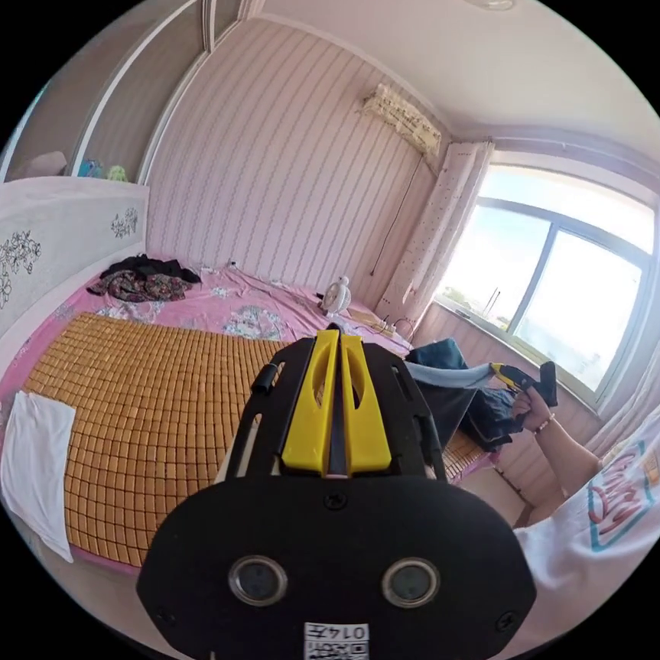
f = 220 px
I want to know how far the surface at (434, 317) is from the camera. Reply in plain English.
It's about 2.23 metres away.

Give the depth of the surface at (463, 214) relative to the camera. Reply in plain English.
1.96 metres or so.

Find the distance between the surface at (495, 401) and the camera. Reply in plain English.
Looks like 0.84 metres.

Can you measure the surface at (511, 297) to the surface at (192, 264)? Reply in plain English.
The distance is about 3.10 metres.

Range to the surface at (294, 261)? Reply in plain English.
Its depth is about 2.22 metres.

